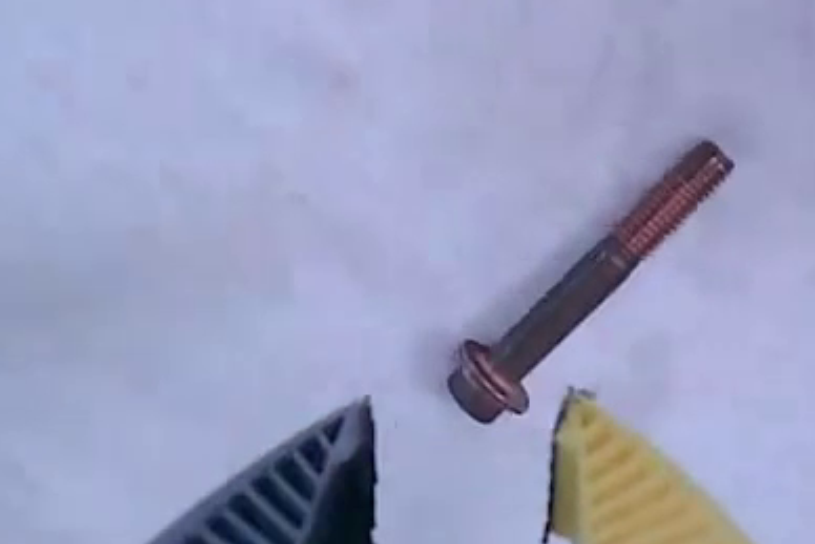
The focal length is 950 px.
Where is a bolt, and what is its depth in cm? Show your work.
Position in the image: (587, 282)
Opposite edges: (463, 411), (693, 146)
Size in pixels = √((693 − 463)² + (411 − 146)²) = 351 px
Physical size ≈ 7.7 cm
Depth = focal length × physical size ÷ size in pixels = 950 × 7.7 ÷ 351 = 20.8 cm
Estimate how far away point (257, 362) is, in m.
0.22
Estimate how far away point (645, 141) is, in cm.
19.2
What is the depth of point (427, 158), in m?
0.19
